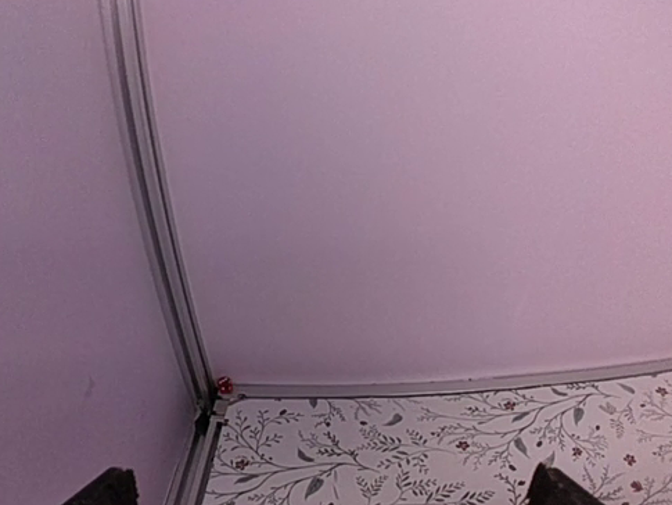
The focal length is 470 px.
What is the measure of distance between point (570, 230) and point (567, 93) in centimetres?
16.3

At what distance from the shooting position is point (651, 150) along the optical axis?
1.518 feet

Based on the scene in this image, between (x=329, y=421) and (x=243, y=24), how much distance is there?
46.2 cm

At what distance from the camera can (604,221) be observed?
1.662 feet

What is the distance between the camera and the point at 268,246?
0.537 m

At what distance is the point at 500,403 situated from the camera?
0.566m

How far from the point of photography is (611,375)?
0.582m

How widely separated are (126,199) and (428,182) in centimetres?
32.2

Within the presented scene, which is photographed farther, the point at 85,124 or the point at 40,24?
the point at 85,124

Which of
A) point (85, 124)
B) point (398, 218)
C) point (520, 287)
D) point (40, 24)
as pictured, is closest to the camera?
point (40, 24)

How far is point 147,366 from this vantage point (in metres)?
0.500

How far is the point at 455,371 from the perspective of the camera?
2.020 ft

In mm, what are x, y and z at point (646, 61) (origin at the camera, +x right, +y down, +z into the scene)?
(343, -212, 416)

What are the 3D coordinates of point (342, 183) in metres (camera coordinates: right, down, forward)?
(0.007, -0.073, 0.500)

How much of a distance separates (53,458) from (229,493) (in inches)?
8.61

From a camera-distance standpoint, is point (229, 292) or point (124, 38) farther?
point (229, 292)

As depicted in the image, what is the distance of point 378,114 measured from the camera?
0.464 meters

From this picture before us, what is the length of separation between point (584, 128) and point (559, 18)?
0.123 metres

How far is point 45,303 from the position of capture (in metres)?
0.323

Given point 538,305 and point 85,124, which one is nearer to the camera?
point 85,124

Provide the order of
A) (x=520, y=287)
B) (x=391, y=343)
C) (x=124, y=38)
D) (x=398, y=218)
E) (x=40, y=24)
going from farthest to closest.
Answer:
(x=391, y=343)
(x=520, y=287)
(x=398, y=218)
(x=124, y=38)
(x=40, y=24)

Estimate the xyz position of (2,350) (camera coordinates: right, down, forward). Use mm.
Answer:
(-233, 67, 268)

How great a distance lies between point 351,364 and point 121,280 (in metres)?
0.314
